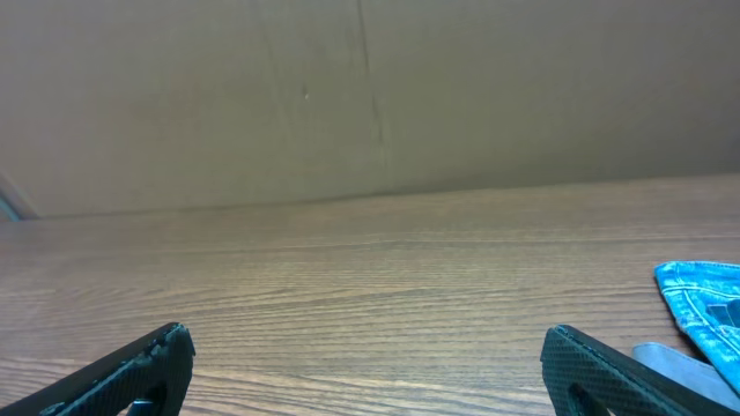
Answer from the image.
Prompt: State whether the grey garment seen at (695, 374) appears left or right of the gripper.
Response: right

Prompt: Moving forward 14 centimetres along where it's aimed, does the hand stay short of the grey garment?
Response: nope

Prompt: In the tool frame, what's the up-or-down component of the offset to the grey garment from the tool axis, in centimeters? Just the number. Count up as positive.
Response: -12.4

